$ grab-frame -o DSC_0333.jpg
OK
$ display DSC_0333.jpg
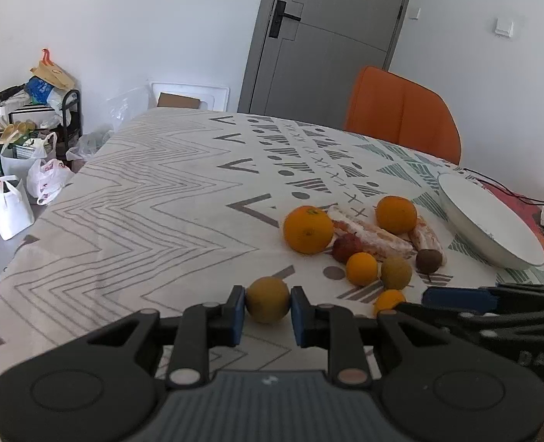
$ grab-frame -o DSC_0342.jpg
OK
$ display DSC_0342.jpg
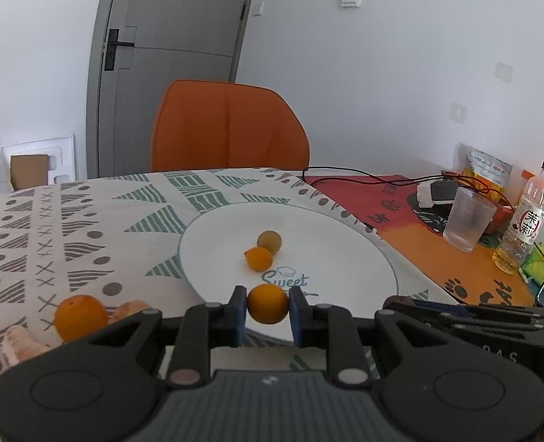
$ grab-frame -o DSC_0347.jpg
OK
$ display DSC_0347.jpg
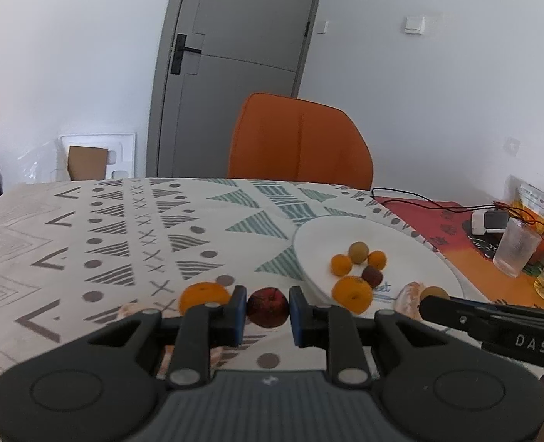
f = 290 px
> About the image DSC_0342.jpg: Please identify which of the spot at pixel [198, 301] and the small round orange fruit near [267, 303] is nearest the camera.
The small round orange fruit near [267, 303]
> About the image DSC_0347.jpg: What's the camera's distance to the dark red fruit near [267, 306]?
About 12.8 cm
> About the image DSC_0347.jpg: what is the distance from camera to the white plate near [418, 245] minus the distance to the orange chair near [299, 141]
About -47.7 cm
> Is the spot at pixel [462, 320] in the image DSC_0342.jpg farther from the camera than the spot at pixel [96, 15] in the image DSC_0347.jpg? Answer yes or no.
No
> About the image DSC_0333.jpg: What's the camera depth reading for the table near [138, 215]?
About 20.7 cm
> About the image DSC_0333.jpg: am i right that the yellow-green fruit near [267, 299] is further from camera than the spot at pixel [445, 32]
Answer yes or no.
No
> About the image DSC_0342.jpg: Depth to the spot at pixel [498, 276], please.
About 38.2 cm
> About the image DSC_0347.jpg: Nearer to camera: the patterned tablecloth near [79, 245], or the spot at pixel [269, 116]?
The patterned tablecloth near [79, 245]
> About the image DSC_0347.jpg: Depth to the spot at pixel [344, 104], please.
About 131.0 cm
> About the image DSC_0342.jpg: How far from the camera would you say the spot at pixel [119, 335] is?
About 7.8 cm
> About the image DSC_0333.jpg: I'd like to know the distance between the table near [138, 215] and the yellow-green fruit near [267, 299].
About 13.2 cm
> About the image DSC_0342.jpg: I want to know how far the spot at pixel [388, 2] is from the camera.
About 73.1 cm
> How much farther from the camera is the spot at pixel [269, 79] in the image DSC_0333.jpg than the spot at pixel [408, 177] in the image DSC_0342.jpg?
67.5 cm
